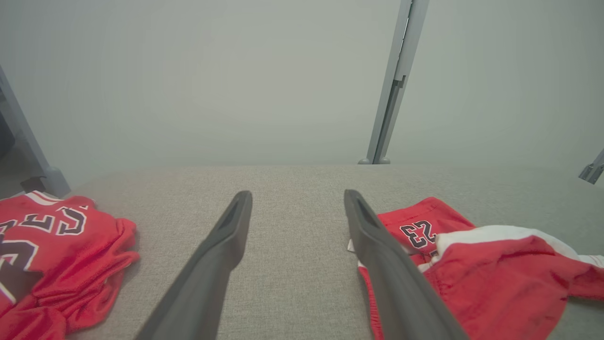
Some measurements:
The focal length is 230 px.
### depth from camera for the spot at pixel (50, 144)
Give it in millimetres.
601

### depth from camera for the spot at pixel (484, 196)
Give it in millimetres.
387

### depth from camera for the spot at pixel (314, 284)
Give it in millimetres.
228

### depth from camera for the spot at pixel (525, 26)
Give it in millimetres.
623

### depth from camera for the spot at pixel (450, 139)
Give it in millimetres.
797

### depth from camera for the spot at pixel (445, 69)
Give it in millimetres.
670

